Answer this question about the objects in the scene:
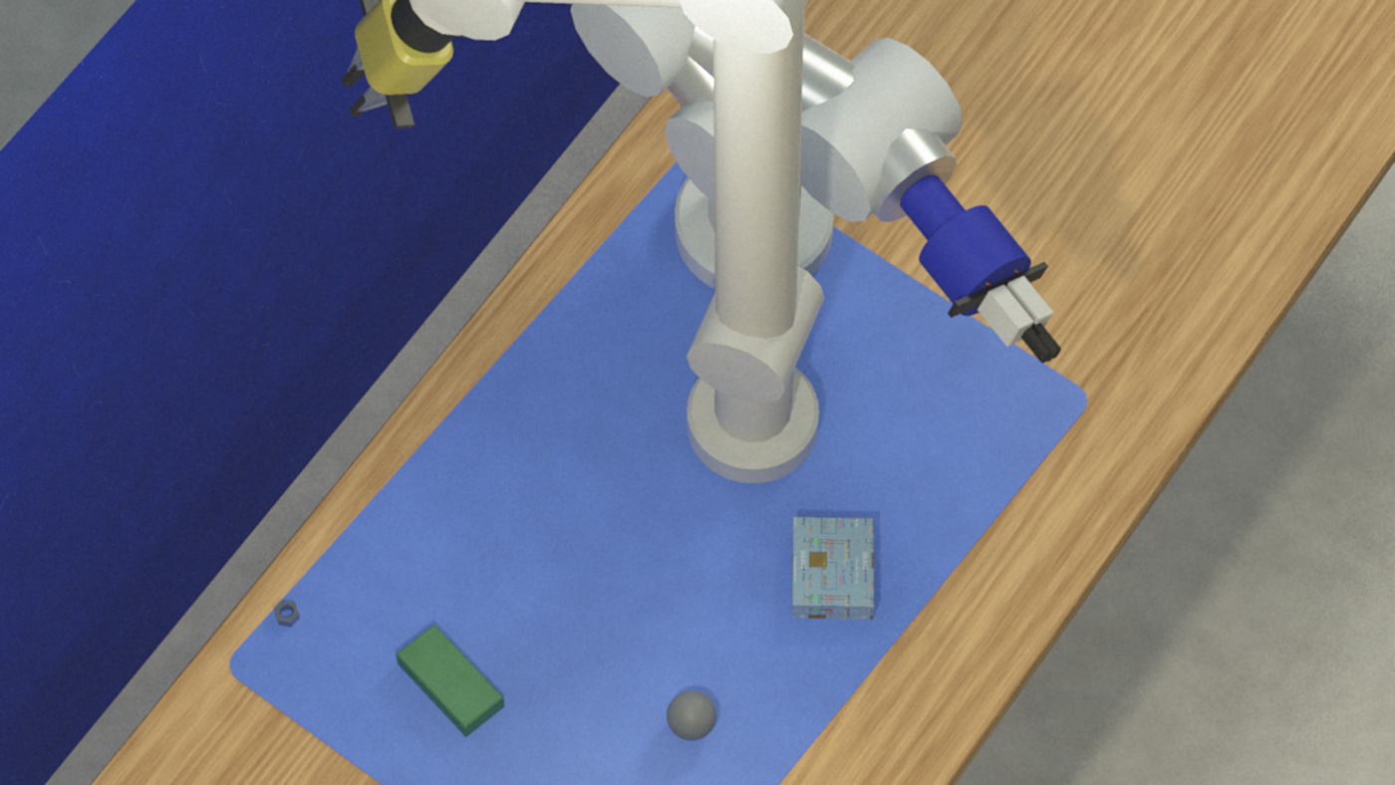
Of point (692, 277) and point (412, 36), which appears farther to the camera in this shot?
point (692, 277)

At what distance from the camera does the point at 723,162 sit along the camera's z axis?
319.4 cm

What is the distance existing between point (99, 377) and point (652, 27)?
65.8 centimetres

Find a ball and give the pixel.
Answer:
[691, 715]

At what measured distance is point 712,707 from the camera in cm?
346.1

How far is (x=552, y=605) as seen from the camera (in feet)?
11.621

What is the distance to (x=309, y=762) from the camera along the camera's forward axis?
347.3 cm

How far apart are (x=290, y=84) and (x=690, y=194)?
1.298 feet

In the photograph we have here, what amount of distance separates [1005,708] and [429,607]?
0.506m

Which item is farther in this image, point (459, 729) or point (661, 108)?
point (661, 108)

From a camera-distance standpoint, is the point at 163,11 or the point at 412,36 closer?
the point at 412,36

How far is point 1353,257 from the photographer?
4475mm

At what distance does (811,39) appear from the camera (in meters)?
3.519

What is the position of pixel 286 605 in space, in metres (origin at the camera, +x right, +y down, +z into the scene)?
(-0.356, 0.184, 3.530)

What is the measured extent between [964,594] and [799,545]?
0.493ft

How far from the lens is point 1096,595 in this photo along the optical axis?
427.9cm

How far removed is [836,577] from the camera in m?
3.525

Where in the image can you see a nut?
[283, 608]

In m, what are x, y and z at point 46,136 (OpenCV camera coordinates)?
(-0.544, -0.213, 3.404)
